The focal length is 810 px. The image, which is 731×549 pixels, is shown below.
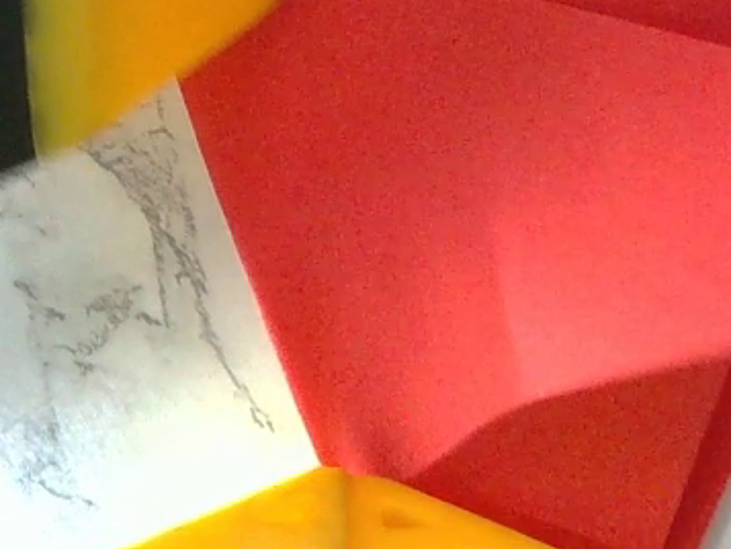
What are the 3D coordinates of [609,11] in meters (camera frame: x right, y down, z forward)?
(0.023, -0.025, 0.075)

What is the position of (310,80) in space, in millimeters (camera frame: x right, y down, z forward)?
(-6, -23, 92)

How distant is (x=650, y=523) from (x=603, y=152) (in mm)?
36

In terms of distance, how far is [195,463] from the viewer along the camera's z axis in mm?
110

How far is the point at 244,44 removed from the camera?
9.6cm

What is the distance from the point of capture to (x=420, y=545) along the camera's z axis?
75mm

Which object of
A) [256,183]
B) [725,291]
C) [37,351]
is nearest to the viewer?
[725,291]

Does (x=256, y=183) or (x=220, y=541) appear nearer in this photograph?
(x=220, y=541)

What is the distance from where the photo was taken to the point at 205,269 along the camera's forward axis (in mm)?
106

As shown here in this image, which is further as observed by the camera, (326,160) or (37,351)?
(37,351)

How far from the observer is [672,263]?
0.245ft

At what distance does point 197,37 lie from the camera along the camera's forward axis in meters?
0.080

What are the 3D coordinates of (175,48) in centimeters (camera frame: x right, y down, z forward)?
(-1.9, -2.2, 7.8)

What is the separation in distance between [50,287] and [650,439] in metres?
0.088

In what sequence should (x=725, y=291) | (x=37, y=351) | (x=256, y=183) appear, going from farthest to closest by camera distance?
1. (x=37, y=351)
2. (x=256, y=183)
3. (x=725, y=291)

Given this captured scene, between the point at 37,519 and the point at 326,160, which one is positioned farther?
the point at 37,519

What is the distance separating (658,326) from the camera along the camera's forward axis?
7.6 centimetres

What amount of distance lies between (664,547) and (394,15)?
0.060 metres

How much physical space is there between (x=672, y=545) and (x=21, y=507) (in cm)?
10.0

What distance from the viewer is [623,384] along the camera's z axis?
78mm

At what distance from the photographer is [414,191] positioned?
87 millimetres

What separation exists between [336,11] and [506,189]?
2.8cm
